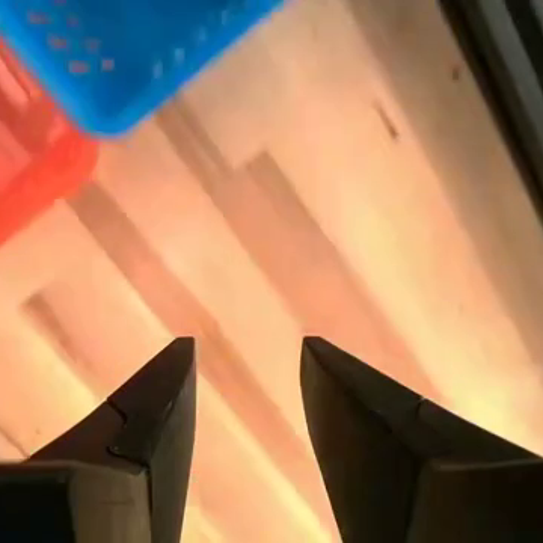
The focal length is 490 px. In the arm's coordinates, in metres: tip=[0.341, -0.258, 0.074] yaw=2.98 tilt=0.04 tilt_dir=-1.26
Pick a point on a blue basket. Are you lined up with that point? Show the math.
Blue basket: at (113, 52)
Where the gripper would land: (240, 255)
Gap right in the picture ~ -0.032 m
Gap up in the picture ~ 0.064 m
Picture right, in the arm's axes = (cos(yaw), sin(yaw)) = (cos(2.98), sin(2.98)) = (-0.987, 0.161)
Picture up, in the arm's axes = (-sin(yaw), cos(yaw)) = (-0.161, -0.987)
Move = gap right * picture right + gap up * picture up = -0.032 * (-0.987, 0.161) + 0.064 * (-0.161, -0.987) = (0.021, -0.068) m
Target = tip + move = (0.341, -0.258) + (0.021, -0.068) = (0.362, -0.326) m
Length of the move = sqrt(0.021**2 + (-0.068)**2) = 0.071 m
Lined up (within 0.02 m)? 0.071 >= 0.02, so no
